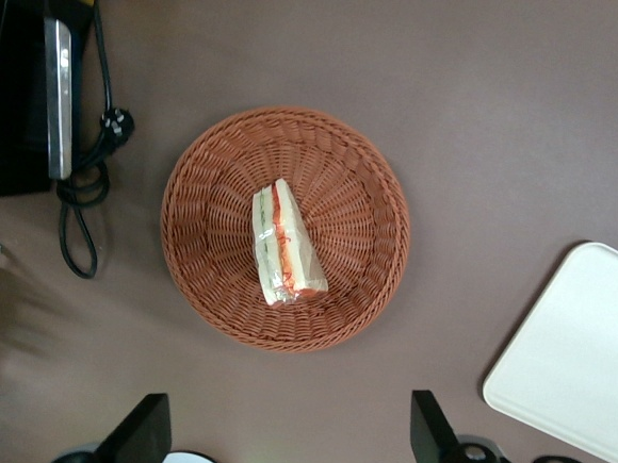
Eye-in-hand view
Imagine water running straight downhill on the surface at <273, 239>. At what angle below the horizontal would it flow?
Around 41°.

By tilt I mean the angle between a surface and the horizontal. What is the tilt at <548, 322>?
Around 1°.

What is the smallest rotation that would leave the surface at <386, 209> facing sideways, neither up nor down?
Around 27°.

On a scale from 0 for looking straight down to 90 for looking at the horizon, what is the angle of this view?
Around 13°.

